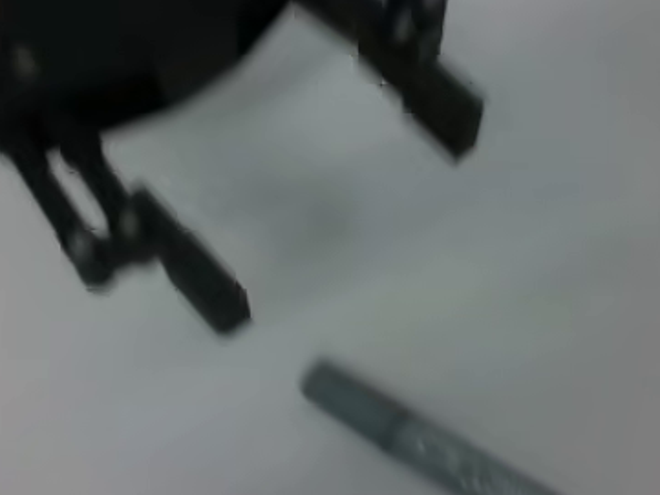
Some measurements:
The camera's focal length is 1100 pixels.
1. I'm wondering how far the surface at x=649, y=238 is from the surface at x=534, y=150.
[A] 48 mm
[B] 86 mm
A
2. I'm wondering how far the surface at x=127, y=483 is from the surface at x=127, y=439.
14 mm.
3. I'm wondering how far the surface at x=512, y=221 is from the surface at x=606, y=42.
[A] 44 mm
[B] 73 mm
B
4. Along the viewing direction, how far away is the surface at x=534, y=150?
[A] 962 mm
[B] 346 mm
[C] 1606 mm
[D] 577 mm
B
5. Along the viewing direction, how far away is the surface at x=127, y=439?
[A] 334 mm
[B] 206 mm
[C] 78 mm
[D] 127 mm
A
6. Depth to the surface at x=649, y=238, please.
[A] 202 mm
[B] 319 mm
[C] 504 mm
[D] 796 mm
B
